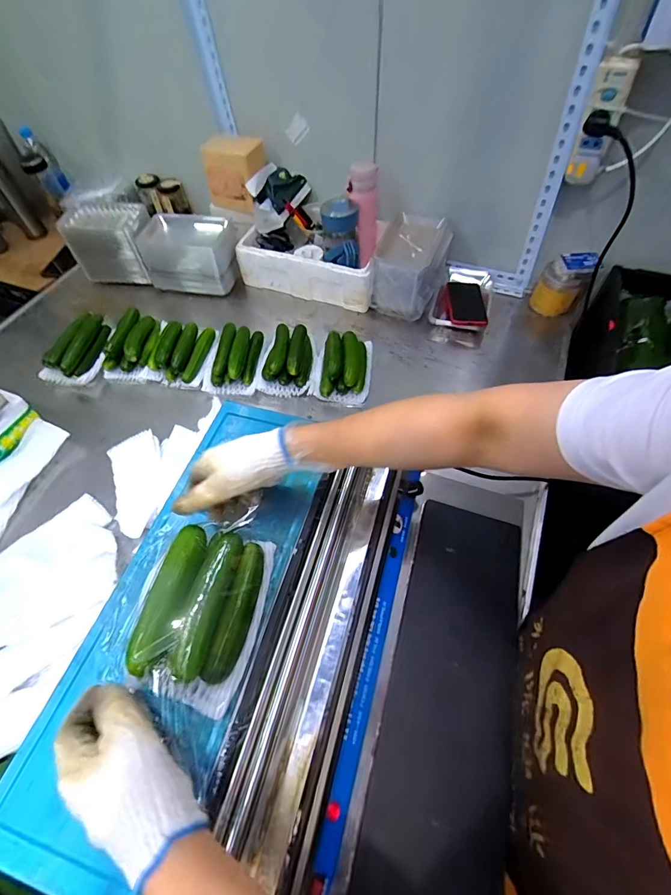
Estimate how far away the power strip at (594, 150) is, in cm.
64.9
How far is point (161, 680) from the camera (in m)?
0.352
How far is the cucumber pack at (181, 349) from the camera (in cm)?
84.4
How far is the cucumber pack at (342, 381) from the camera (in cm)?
80.8
